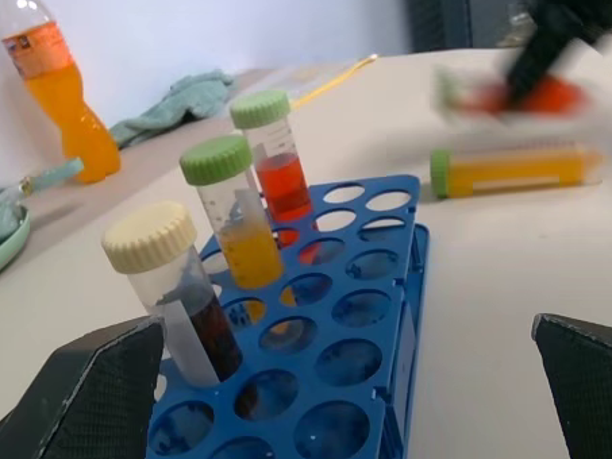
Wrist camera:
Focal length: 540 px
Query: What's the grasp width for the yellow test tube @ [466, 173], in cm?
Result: 2.9 centimetres
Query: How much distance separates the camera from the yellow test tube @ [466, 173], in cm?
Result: 38.9 centimetres
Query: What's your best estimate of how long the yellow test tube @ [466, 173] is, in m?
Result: 0.110 metres
